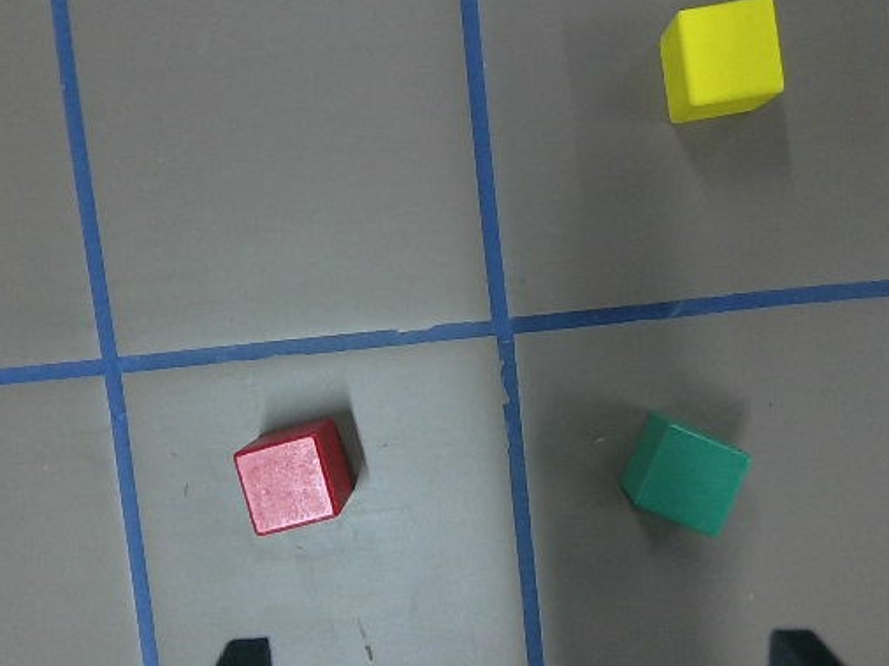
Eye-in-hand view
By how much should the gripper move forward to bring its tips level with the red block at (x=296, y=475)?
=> The red block at (x=296, y=475): 286 millimetres.
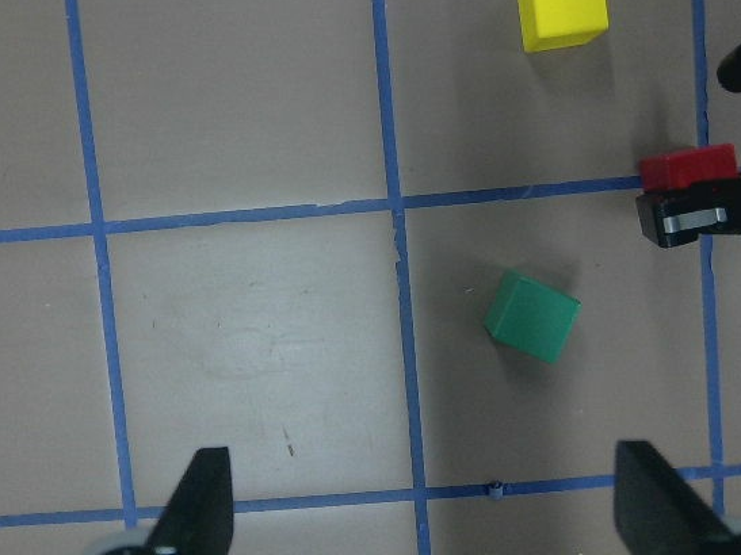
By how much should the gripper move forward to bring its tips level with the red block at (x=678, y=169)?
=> The red block at (x=678, y=169): 290 millimetres.
